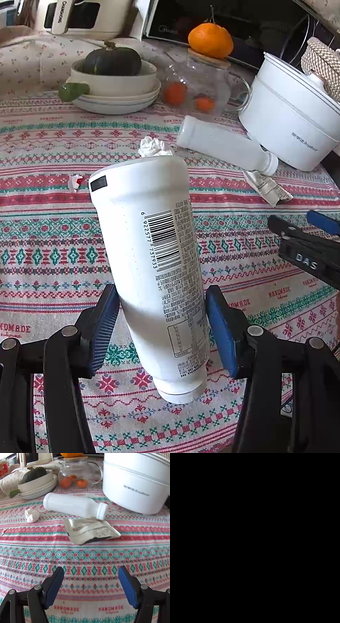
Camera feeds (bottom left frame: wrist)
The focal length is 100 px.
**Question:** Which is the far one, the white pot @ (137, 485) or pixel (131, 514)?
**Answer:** pixel (131, 514)

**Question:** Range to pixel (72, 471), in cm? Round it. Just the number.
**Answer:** 28

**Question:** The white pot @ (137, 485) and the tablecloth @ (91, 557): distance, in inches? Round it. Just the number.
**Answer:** 7

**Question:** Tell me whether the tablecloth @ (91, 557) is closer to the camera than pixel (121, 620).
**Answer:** No.

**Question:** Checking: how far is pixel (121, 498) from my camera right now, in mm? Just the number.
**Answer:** 226

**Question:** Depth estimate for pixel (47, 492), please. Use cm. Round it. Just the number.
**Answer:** 32

